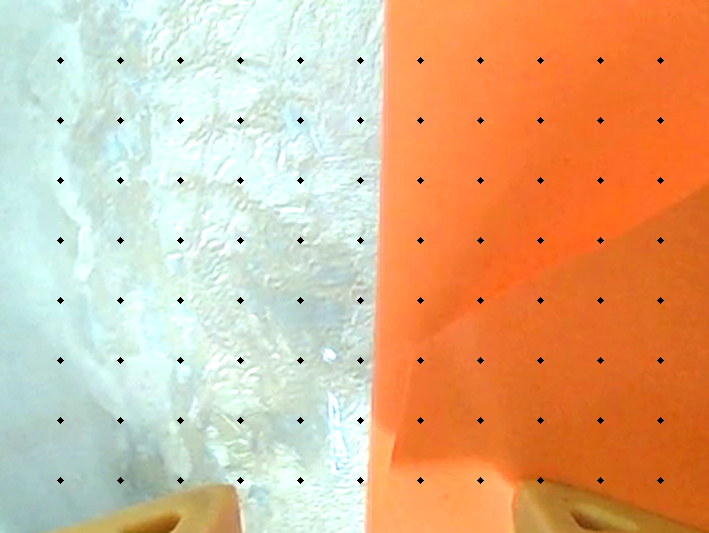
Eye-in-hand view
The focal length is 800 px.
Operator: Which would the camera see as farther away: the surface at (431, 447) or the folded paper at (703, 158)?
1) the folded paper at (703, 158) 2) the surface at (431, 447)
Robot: 2) the surface at (431, 447)
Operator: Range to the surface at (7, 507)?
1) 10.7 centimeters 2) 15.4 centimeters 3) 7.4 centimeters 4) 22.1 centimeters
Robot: 4) 22.1 centimeters
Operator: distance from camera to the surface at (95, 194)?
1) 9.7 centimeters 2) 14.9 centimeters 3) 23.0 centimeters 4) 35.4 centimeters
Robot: 2) 14.9 centimeters
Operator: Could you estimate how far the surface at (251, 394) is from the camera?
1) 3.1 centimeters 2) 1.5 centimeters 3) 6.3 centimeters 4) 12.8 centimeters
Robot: 4) 12.8 centimeters
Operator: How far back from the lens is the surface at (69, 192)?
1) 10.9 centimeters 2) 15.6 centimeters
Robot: 2) 15.6 centimeters
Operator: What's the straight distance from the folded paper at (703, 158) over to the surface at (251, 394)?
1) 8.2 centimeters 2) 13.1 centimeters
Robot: 1) 8.2 centimeters
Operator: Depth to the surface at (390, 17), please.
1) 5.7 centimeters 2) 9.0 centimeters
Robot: 2) 9.0 centimeters
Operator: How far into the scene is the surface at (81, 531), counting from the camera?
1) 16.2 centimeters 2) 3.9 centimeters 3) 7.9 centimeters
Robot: 3) 7.9 centimeters
